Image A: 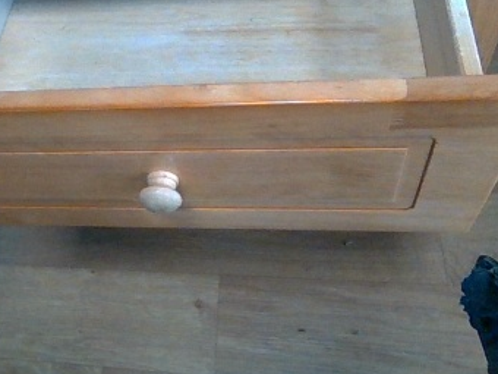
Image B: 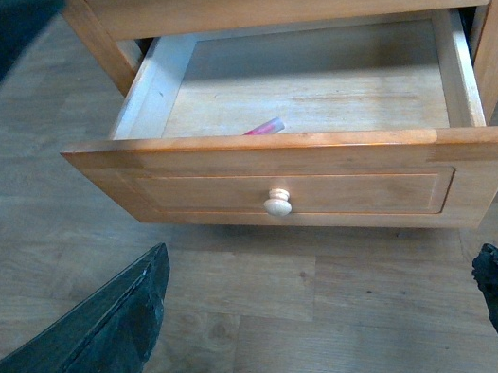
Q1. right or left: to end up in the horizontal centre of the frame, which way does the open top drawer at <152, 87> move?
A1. right

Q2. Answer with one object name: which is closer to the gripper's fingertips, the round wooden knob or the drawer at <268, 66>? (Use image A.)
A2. round wooden knob

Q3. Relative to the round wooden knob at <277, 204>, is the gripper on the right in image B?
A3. yes

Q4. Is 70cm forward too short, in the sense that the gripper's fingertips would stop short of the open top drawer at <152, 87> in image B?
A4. no

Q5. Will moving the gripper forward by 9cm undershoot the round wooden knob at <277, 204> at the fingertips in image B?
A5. yes

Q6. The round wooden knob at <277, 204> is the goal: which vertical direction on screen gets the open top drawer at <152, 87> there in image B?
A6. down

